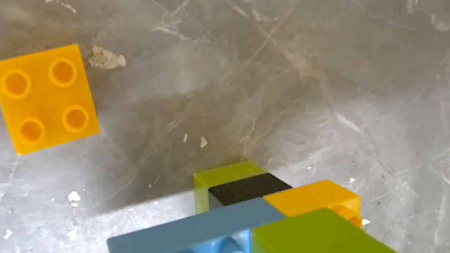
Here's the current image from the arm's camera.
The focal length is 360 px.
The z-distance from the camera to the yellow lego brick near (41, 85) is 12.9 centimeters.
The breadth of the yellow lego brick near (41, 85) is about 3.1 centimeters.
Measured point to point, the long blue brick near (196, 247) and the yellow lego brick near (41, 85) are 7.6 centimeters apart.
